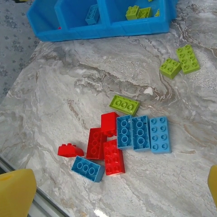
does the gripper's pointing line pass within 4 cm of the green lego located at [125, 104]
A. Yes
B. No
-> B.
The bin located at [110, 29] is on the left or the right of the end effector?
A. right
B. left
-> B.
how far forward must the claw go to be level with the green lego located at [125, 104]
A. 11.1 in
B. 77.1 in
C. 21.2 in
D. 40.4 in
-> A.
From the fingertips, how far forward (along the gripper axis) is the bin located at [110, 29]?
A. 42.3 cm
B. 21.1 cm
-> A.
